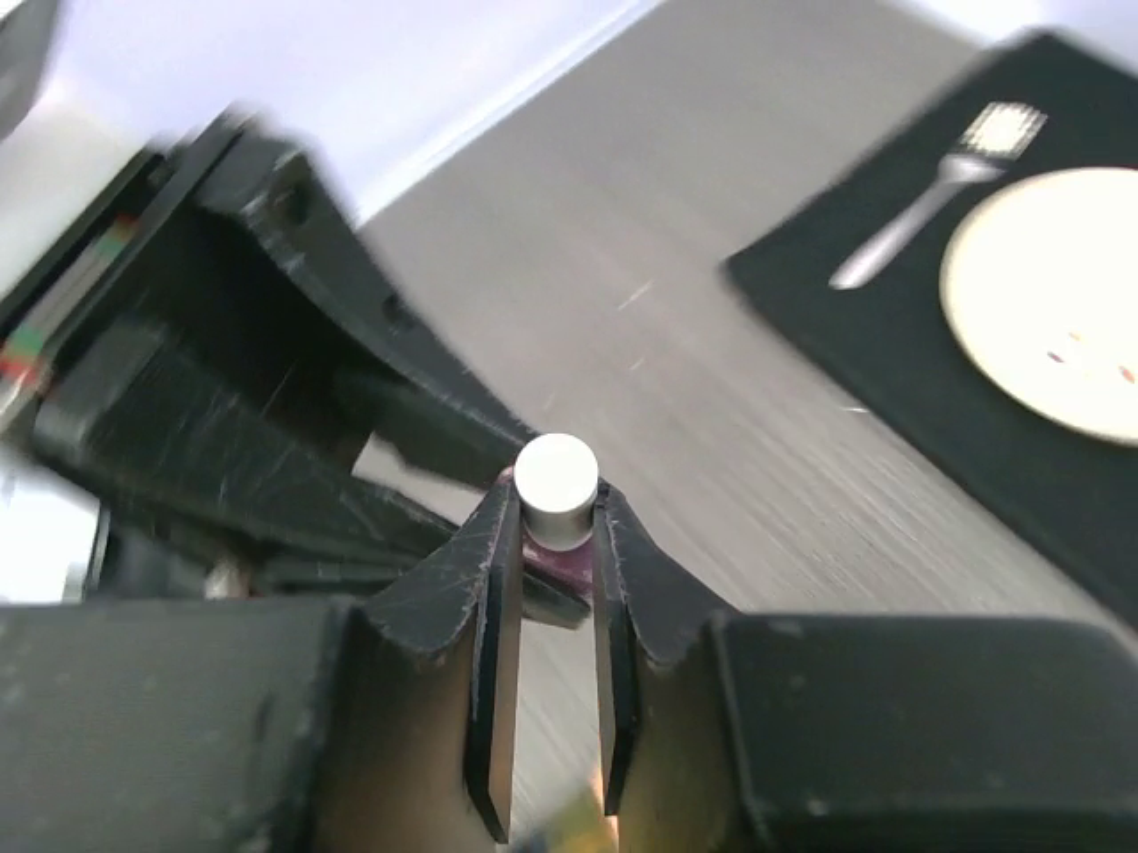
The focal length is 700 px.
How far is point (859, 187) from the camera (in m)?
0.545
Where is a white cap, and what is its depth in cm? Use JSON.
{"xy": [555, 470], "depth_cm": 13.2}
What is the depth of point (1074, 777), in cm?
3.0
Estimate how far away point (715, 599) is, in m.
0.085
